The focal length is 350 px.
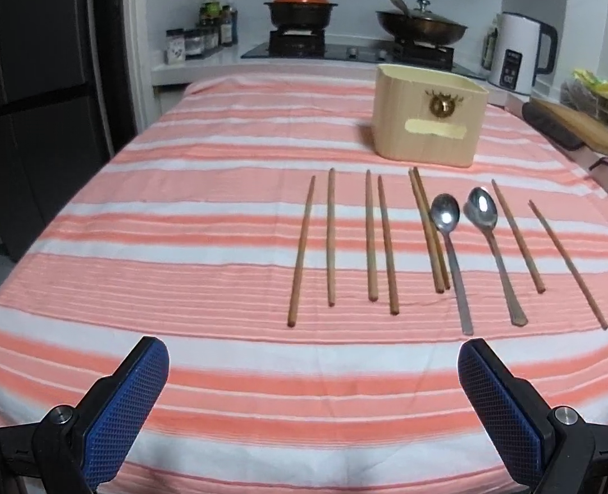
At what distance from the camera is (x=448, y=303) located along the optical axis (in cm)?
27.4

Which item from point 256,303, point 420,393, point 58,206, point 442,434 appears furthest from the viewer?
point 58,206

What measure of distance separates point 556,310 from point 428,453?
0.199 metres

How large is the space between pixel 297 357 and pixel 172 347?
9.2cm

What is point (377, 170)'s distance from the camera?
1.508 feet

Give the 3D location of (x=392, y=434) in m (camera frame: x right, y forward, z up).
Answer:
(0.054, 0.185, -0.115)

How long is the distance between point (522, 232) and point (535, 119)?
20.28 inches

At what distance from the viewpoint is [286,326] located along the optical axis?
0.839 ft

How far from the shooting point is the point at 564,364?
0.701 ft

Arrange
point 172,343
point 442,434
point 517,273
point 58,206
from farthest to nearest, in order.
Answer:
1. point 58,206
2. point 517,273
3. point 172,343
4. point 442,434

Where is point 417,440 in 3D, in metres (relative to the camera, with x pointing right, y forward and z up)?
(0.068, 0.180, -0.118)

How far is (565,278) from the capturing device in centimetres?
29.8

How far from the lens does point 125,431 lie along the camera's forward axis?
76mm

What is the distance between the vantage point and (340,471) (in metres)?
0.169

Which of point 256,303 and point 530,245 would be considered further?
point 530,245

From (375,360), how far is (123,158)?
0.481 m

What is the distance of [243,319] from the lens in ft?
0.852

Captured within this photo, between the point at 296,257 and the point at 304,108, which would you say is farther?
the point at 304,108

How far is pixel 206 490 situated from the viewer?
164 mm

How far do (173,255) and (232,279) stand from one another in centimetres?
7.1

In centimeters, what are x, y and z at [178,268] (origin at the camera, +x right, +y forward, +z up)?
(-11.4, 30.2, -1.9)

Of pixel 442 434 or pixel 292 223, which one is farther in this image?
pixel 292 223

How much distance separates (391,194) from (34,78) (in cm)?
114.0
